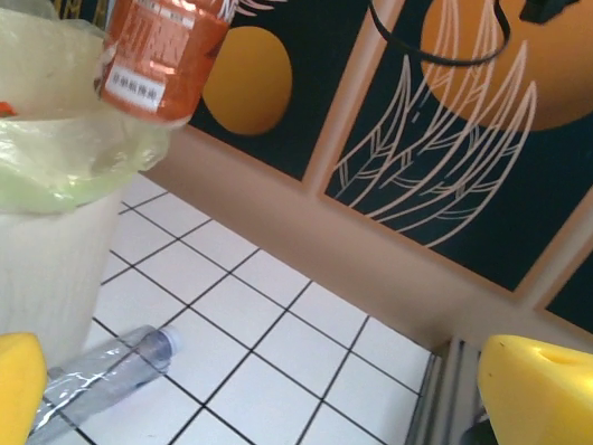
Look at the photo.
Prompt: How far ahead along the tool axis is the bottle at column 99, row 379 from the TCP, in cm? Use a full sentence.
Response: Projected onto the approach axis, the distance from the fingertips to the bottle at column 99, row 379 comes to 25.0 centimetres.

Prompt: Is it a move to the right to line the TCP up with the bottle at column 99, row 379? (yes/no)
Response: no

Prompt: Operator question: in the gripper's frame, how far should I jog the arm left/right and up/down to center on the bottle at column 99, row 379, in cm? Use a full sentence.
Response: The alignment correction needed for the bottle at column 99, row 379 in the gripper's frame is 16.3 centimetres to the left and 29.8 centimetres down.

